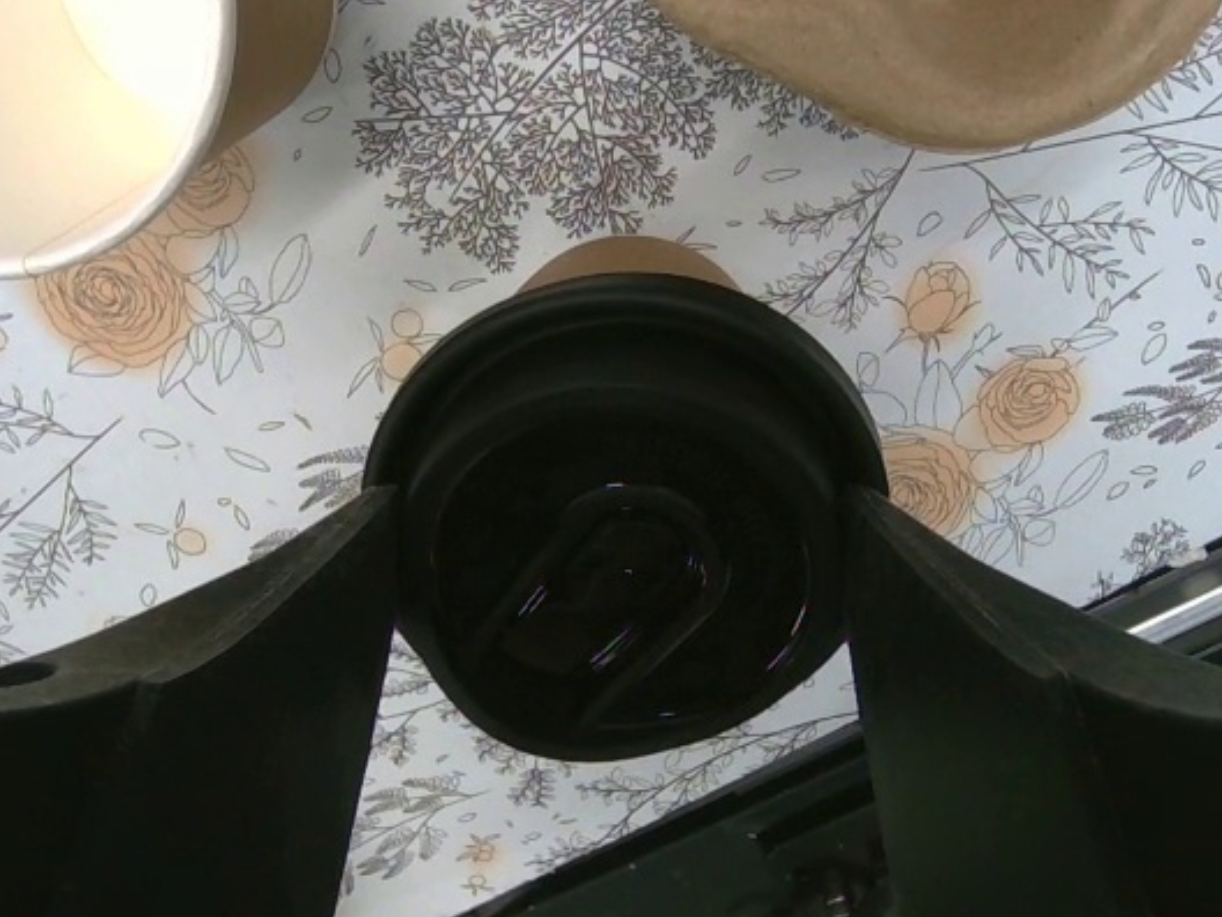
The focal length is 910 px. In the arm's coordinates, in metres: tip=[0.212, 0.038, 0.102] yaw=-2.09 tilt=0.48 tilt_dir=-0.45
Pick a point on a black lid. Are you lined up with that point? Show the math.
Black lid: pixel (621, 455)
Where the gripper would land: (621, 511)
Gap right in the picture ~ 0.000 m
Gap up in the picture ~ 0.015 m
Picture right, in the arm's axes = (cos(yaw), sin(yaw)) = (cos(-2.09), sin(-2.09)) = (-0.496, -0.868)
Picture up, in the arm's axes = (-sin(yaw), cos(yaw)) = (0.868, -0.496)
Move = gap right * picture right + gap up * picture up = 0.000 * (-0.496, -0.868) + 0.015 * (0.868, -0.496) = (0.013, -0.007) m
Target = tip + move = (0.212, 0.038) + (0.013, -0.007) = (0.225, 0.031) m
Length of the move = sqrt(0.013**2 + (-0.007)**2) = 0.015 m
Lined up (within 0.02 m)? 0.015 < 0.02, so yes
